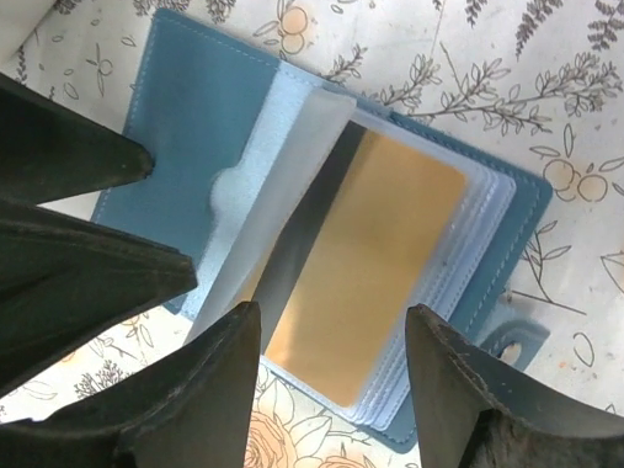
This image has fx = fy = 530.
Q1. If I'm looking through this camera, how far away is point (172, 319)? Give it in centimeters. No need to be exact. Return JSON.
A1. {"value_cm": 22}

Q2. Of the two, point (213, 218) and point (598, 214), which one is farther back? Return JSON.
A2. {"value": "point (213, 218)"}

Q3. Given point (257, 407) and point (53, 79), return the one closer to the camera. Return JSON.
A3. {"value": "point (257, 407)"}

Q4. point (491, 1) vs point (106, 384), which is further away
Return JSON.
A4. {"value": "point (106, 384)"}

